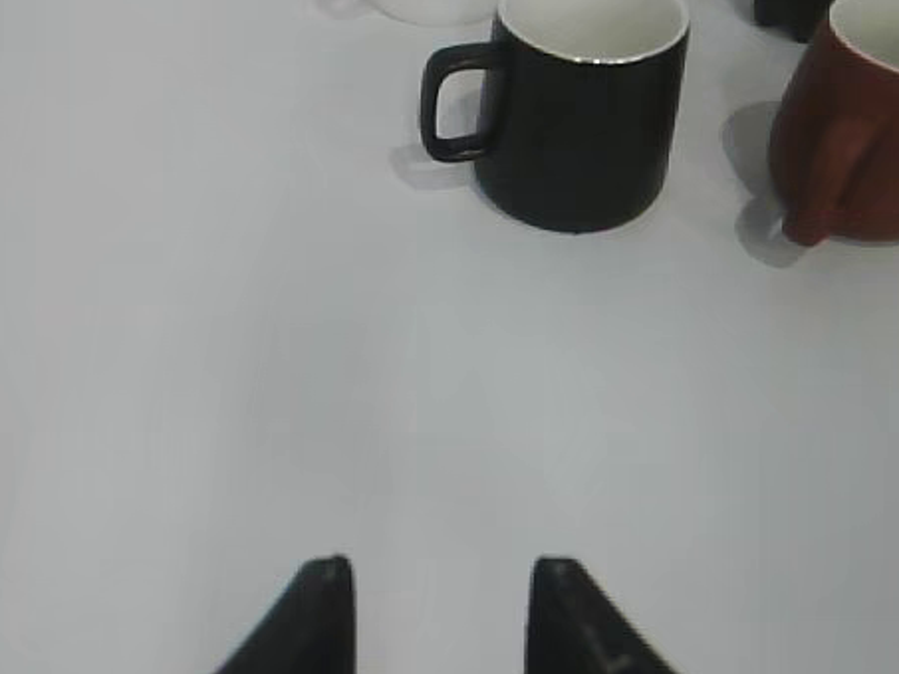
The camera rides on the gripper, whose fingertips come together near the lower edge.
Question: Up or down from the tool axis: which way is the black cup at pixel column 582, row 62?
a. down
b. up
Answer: b

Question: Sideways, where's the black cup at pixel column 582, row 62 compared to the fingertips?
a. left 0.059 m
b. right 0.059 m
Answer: b

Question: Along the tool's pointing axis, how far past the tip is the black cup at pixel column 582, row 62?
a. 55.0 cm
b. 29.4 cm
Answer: b

